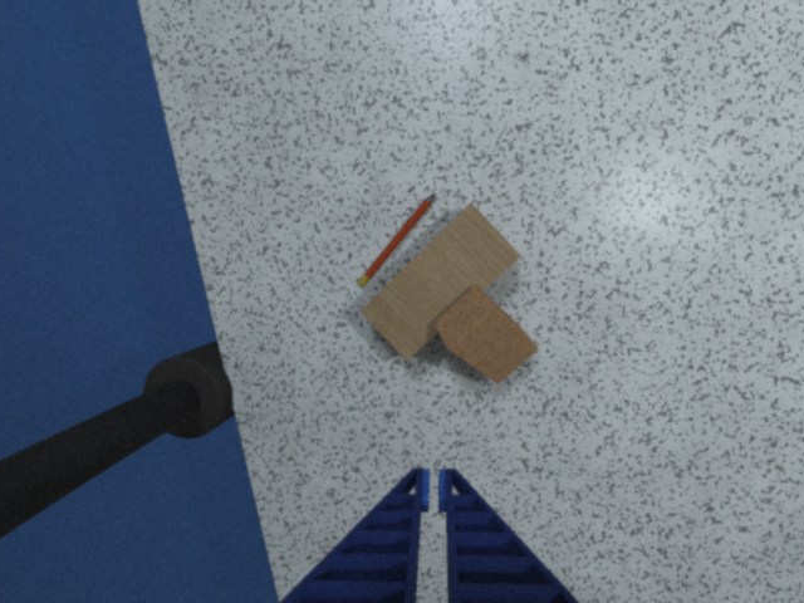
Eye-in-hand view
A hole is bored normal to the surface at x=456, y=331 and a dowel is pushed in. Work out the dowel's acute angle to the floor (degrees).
39°
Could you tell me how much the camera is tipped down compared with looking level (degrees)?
77°
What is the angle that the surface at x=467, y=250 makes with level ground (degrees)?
0°
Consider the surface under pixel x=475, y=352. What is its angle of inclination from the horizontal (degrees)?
38°
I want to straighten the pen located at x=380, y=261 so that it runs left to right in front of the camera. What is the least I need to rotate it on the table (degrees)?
50°
